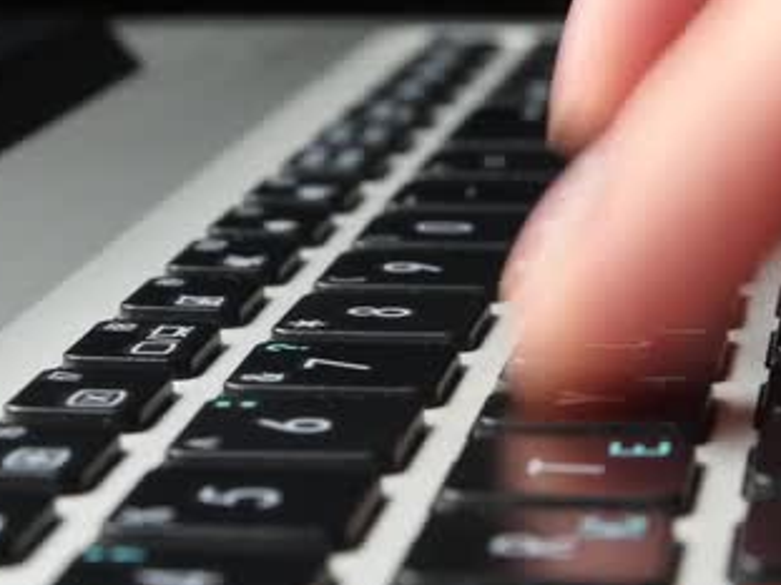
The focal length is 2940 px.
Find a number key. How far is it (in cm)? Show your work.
Position in the image: (249, 508)
Endpoints: (116, 510), (377, 508)
Size in the image = sqrt((377 - 116)**2 + (510 - 508)**2) = 261 px
True size ~ 1.5 cm
Distance = focal length * true size / size in the image = 2940 * 1.5 / 261 = 16.9 cm
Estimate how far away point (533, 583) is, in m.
0.16
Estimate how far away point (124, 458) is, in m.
0.18
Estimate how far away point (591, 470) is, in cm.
17.1
